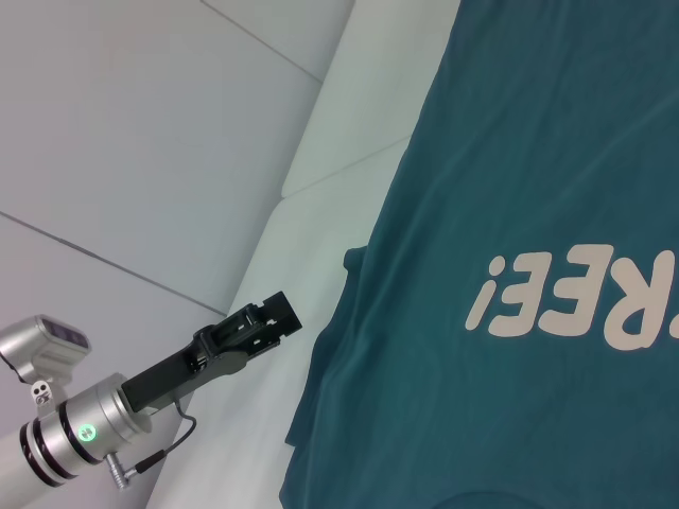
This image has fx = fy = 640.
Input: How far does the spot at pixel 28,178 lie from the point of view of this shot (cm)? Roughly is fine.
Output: 78 cm.
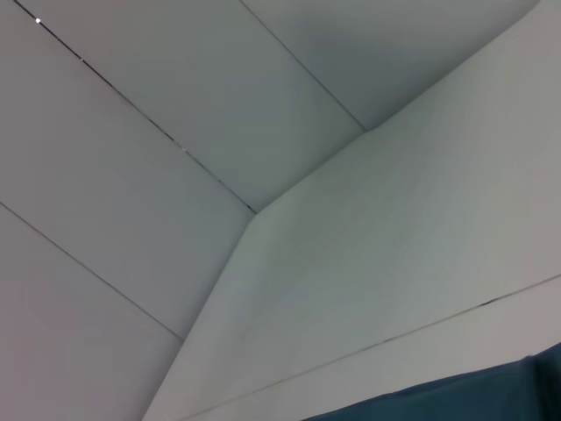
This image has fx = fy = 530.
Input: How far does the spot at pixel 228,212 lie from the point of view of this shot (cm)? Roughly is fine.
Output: 126 cm.
